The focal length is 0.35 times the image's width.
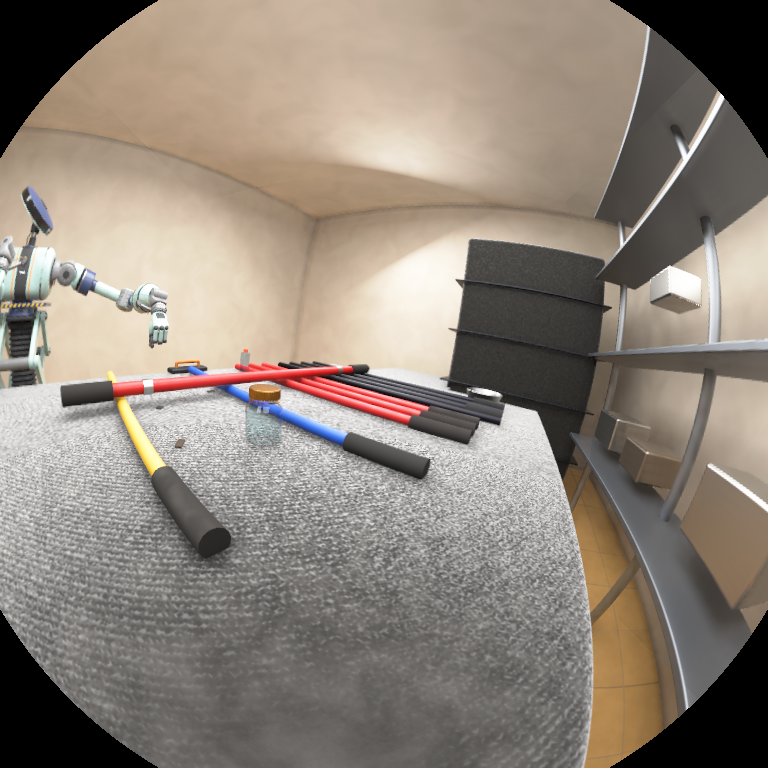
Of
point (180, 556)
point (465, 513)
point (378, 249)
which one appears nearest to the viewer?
point (180, 556)

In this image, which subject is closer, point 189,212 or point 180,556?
point 180,556

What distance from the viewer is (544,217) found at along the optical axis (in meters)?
2.078

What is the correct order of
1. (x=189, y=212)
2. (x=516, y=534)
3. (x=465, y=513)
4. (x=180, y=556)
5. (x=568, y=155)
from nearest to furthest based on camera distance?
(x=180, y=556), (x=516, y=534), (x=465, y=513), (x=568, y=155), (x=189, y=212)

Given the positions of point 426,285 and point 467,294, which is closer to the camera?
point 467,294

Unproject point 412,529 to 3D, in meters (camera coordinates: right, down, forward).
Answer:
(0.033, 0.167, 0.277)

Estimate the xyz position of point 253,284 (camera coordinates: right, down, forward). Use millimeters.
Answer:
(-1605, -1223, 2878)

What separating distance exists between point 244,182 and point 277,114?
4.490ft

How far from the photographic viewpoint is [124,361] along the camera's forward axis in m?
1.687

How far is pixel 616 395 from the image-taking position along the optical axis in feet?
5.875

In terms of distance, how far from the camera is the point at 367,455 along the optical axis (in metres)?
0.435

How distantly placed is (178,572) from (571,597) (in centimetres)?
36.5

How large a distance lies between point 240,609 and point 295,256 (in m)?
3.915

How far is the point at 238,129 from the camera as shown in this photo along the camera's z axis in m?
1.276

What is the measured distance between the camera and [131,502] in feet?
0.608

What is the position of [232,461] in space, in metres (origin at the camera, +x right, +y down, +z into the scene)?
(-0.225, 0.115, 0.344)

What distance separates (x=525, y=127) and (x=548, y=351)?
161.0 centimetres

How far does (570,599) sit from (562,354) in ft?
5.388

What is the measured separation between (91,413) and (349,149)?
257.3 cm

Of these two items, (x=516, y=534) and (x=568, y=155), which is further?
(x=568, y=155)

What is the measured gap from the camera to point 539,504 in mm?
342

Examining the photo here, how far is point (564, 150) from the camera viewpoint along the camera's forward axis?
1100 mm

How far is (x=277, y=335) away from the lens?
3439 millimetres
